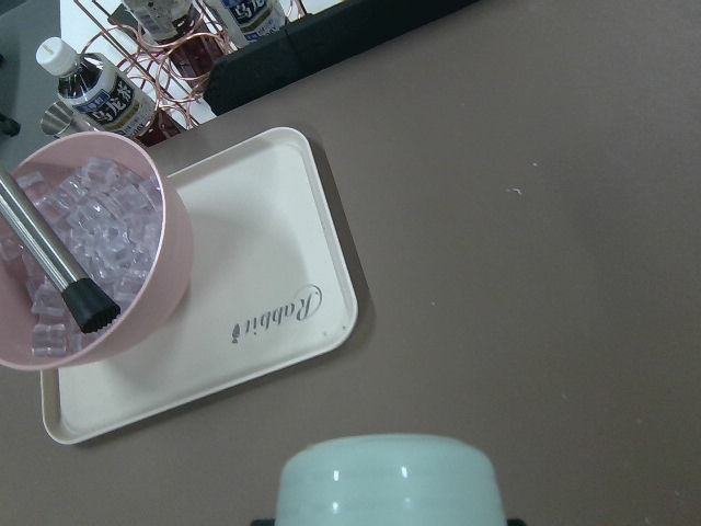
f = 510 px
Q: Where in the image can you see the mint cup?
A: 389,480
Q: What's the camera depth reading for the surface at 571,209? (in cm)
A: I'd estimate 38.7 centimeters.
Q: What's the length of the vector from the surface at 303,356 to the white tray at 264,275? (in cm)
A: Roughly 8.6 centimeters.
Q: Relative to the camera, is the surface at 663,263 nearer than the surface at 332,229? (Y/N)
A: Y
